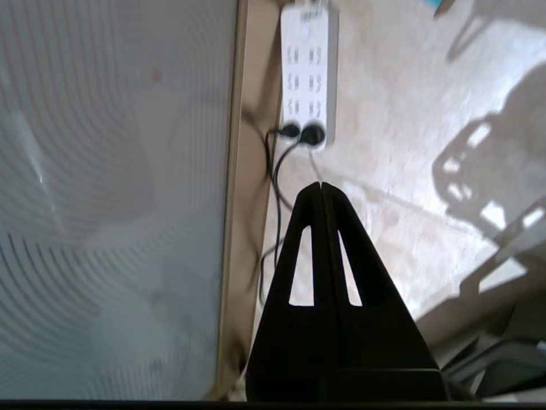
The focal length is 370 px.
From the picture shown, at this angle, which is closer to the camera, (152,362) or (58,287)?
(58,287)

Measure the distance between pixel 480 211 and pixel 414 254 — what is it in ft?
0.471

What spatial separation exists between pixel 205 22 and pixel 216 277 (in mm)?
511

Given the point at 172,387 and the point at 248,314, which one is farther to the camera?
the point at 248,314

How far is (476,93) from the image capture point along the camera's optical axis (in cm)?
50.1

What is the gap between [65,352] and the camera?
0.558m

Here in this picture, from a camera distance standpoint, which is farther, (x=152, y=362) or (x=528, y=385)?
(x=152, y=362)

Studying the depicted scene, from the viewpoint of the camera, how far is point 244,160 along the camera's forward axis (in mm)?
725

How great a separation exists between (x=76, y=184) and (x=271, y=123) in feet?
1.298

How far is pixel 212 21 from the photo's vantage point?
533mm

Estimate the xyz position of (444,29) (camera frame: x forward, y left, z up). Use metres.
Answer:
(0.500, -0.237, 0.242)

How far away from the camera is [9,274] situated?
440 mm

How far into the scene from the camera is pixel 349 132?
25.69 inches

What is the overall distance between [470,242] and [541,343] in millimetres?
240

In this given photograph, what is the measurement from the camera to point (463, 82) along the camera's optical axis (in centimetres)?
50.7

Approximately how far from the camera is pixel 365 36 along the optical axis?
574mm

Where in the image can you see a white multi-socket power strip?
(305, 68)

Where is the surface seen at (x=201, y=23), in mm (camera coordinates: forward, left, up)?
(519, 99, 251)
